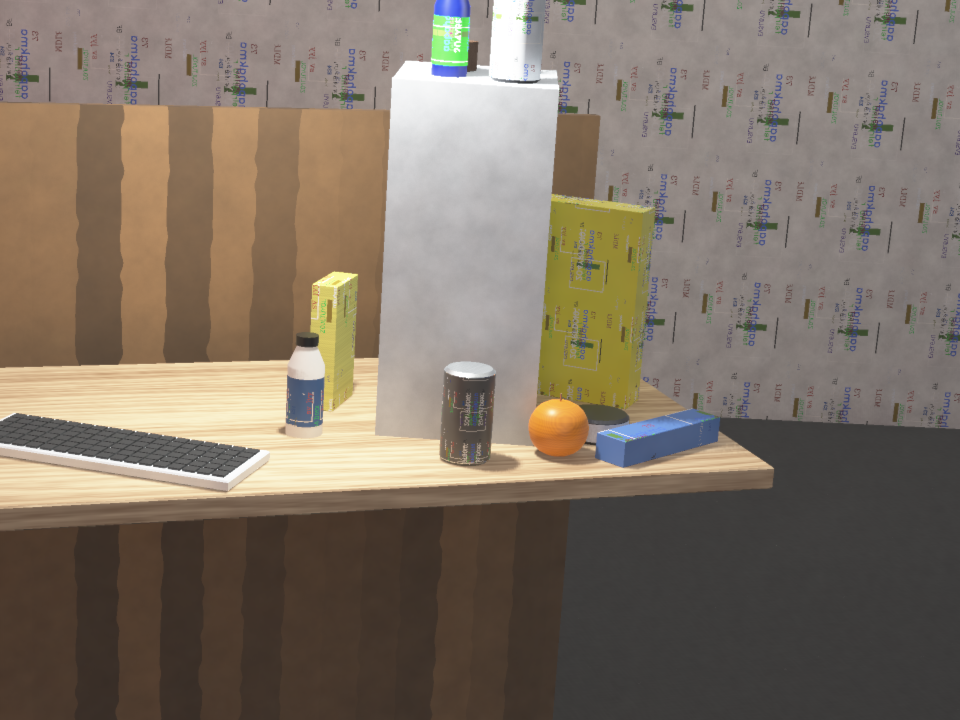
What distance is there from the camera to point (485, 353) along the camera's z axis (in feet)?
7.555

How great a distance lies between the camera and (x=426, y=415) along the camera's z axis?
2.327 m

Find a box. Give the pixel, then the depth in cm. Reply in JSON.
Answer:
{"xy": [595, 300], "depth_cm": 251.1}

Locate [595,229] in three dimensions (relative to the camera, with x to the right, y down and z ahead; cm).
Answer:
(16.3, -18.5, 248.8)

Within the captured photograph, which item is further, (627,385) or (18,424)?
(627,385)

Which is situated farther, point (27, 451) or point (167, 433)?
point (167, 433)

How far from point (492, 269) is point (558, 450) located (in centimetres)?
24.9

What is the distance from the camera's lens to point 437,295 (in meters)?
2.285

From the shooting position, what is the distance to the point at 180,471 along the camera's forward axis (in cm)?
210.4

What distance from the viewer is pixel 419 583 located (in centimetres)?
296.9

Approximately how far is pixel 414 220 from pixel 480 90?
7.35 inches

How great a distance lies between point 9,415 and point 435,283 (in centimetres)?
57.7

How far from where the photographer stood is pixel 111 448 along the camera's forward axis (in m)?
2.162

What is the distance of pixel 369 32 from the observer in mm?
4786

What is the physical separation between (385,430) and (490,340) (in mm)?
186

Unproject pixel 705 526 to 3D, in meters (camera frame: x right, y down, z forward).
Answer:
(0.538, 0.397, 4.198)

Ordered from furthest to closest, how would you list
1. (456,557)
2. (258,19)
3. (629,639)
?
(258,19) → (629,639) → (456,557)

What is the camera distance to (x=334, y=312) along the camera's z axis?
2391 millimetres
